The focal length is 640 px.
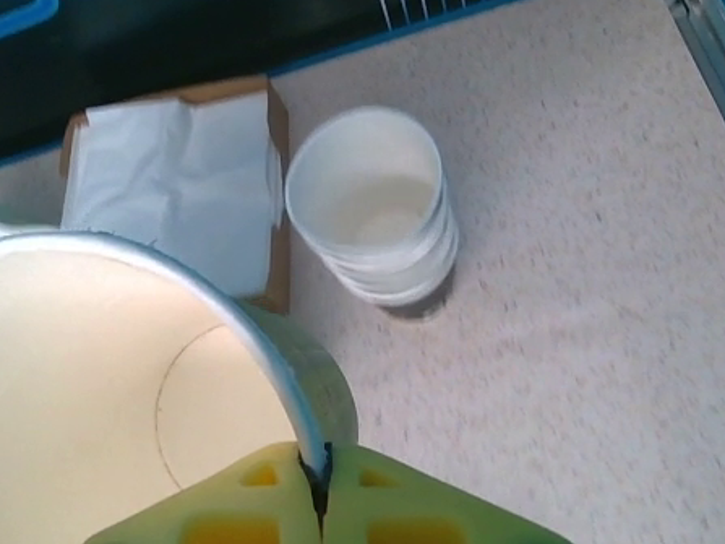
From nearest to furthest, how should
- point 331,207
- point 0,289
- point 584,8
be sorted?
point 0,289
point 331,207
point 584,8

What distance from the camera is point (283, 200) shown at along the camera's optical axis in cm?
54.5

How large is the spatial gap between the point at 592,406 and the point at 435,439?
113mm

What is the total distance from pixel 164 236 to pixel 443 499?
50.2cm

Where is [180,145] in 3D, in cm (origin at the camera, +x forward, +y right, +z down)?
(56.7, -16.7, -11.6)

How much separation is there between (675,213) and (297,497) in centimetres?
49.3

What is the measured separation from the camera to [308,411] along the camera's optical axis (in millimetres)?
84

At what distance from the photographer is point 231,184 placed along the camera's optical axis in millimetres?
539

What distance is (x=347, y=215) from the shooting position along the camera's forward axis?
423mm

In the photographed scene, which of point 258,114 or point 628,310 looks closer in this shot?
point 628,310

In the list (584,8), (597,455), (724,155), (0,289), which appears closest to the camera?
(0,289)

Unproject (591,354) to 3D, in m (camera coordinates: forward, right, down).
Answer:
(0.476, 0.165, 0.059)

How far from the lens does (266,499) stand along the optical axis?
0.240 feet

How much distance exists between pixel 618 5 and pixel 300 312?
38.8 centimetres

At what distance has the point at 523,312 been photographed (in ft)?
1.628

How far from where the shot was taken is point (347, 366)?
511 mm

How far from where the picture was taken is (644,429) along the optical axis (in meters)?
0.453

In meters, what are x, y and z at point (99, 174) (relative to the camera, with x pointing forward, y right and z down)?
(0.578, -0.248, -0.092)

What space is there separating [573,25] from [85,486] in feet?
1.843

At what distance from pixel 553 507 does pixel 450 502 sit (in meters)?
0.416

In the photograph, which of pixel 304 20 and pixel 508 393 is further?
pixel 304 20

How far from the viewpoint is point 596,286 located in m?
0.491

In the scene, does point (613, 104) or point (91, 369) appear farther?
point (613, 104)
